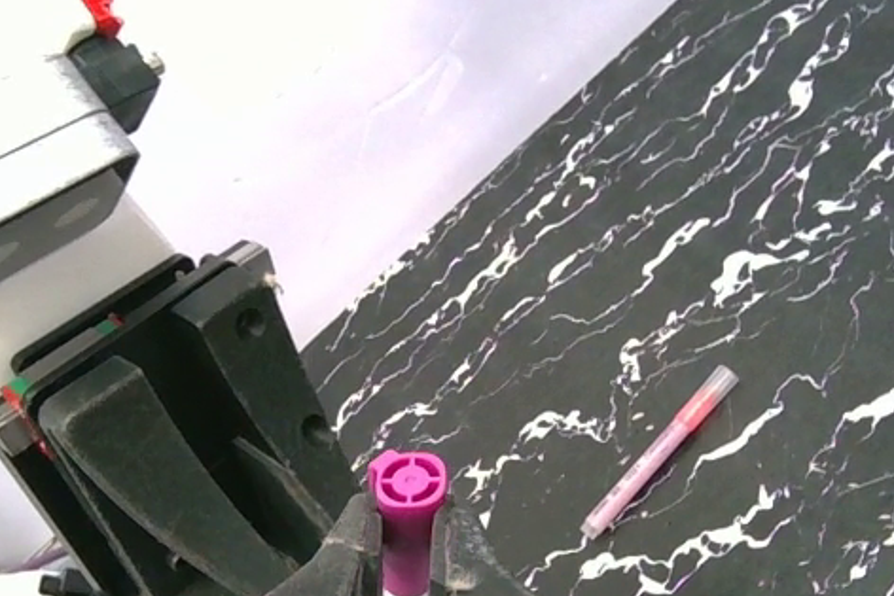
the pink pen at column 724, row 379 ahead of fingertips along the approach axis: 22.1 cm.
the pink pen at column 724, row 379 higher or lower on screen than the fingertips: Higher.
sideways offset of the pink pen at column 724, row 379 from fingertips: 15.8 cm to the right.
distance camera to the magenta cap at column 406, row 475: 13.5 cm.
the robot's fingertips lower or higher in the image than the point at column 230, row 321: Lower.
